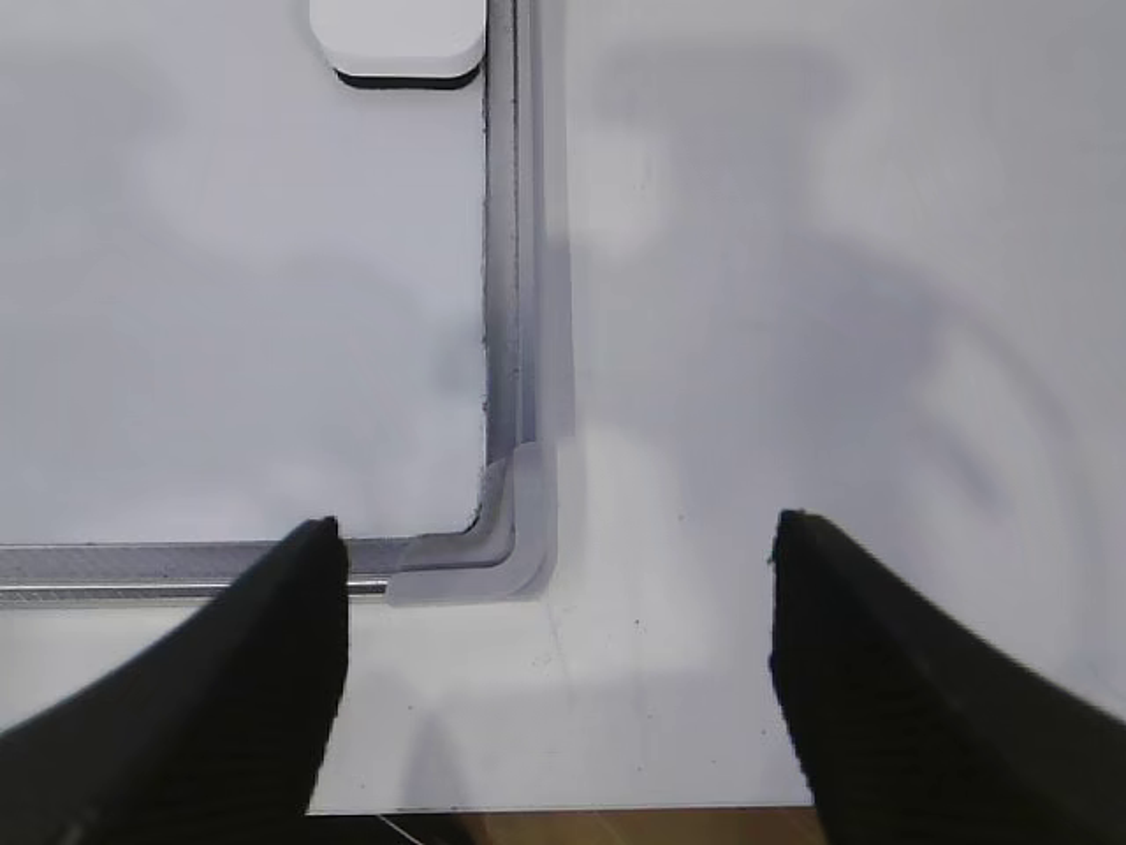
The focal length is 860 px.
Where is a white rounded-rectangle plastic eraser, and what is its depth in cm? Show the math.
Pixel: (373, 39)
Endpoints: (317, 40), (484, 40)
Size in pixels = 484 − 317 = 167 px
True size ≈ 5.8 cm
Depth = focal length × true size ÷ size in pixels = 860 × 5.8 ÷ 167 = 29.9 cm
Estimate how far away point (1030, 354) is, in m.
0.30
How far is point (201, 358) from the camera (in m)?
0.28
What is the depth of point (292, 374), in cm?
28.4
